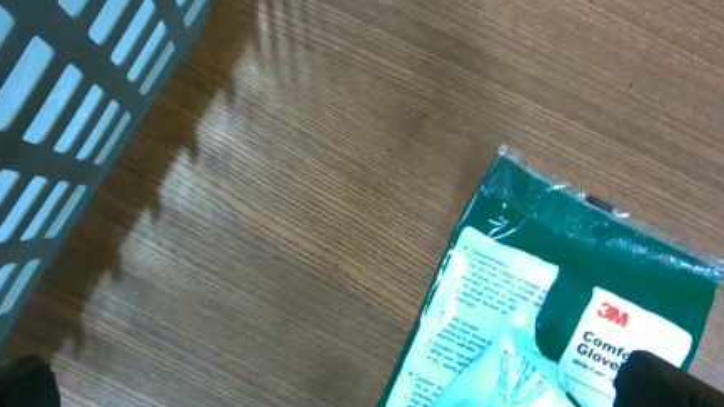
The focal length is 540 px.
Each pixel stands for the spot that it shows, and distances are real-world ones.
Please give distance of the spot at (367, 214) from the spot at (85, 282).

About 0.147 m apart.

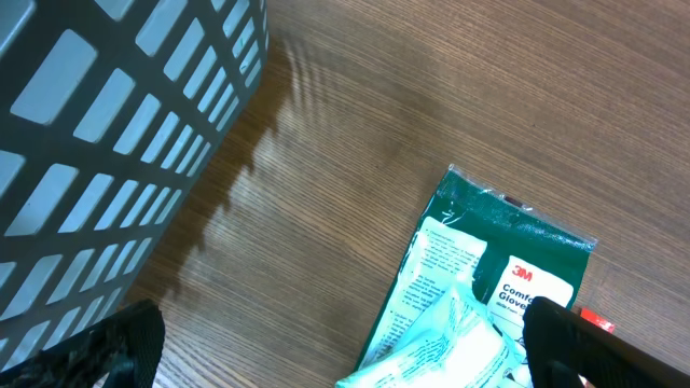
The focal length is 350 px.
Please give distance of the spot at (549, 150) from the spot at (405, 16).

About 0.168 m apart.

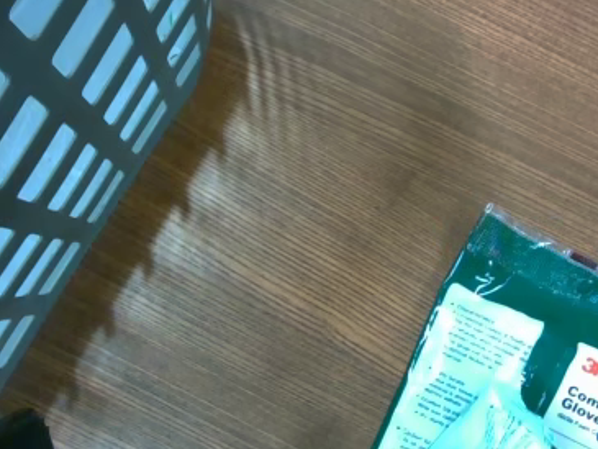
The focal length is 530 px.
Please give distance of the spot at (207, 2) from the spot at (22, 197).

About 0.113 m apart.

